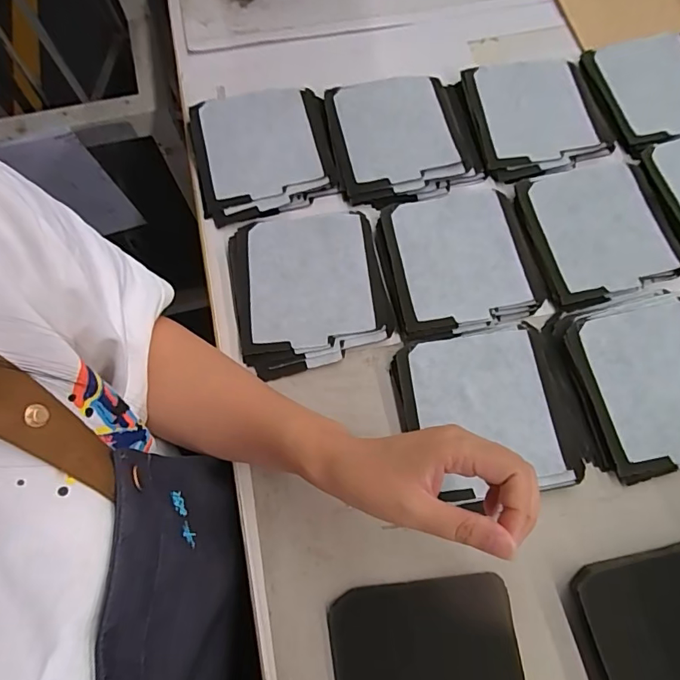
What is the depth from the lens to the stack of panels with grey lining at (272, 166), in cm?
47.6
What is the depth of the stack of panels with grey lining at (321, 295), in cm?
43.2
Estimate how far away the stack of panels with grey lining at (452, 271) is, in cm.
44.1
